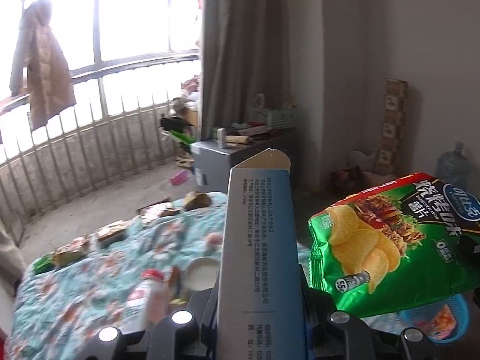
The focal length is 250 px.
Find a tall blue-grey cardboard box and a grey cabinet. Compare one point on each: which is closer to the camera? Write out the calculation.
Tall blue-grey cardboard box: pixel (261, 229), depth: about 10.3 cm
Grey cabinet: pixel (233, 157), depth: about 120.5 cm
Depths: 10.3 < 120.5
Answer: tall blue-grey cardboard box
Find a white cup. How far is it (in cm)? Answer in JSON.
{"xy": [201, 273], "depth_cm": 27.8}
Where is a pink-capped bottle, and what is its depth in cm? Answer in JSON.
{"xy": [151, 293], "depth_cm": 29.0}
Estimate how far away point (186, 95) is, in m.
1.628
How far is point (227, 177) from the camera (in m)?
1.263
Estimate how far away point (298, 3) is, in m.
1.157
